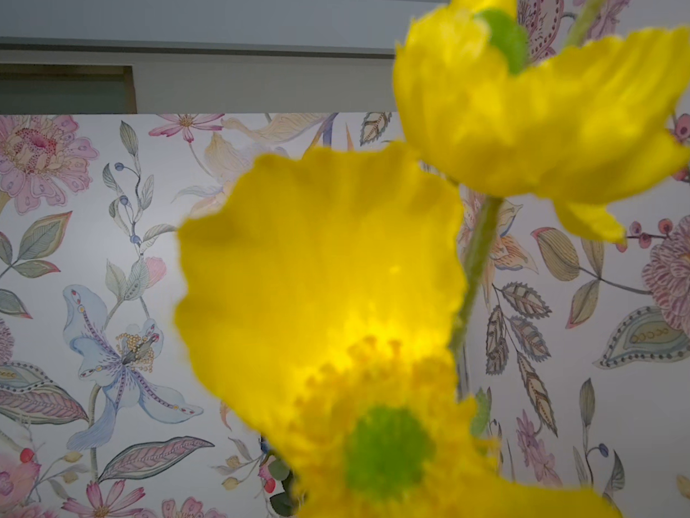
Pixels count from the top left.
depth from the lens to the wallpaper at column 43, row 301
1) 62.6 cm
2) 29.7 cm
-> 1
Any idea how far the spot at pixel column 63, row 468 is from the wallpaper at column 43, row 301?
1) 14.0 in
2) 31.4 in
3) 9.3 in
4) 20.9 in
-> 3
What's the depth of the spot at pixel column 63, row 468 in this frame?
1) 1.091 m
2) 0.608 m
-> 2
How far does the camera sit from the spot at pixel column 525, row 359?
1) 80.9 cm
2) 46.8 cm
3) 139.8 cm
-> 2
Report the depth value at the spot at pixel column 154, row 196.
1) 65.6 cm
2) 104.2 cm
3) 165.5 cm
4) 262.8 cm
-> 1
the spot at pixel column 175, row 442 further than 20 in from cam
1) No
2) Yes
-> 2
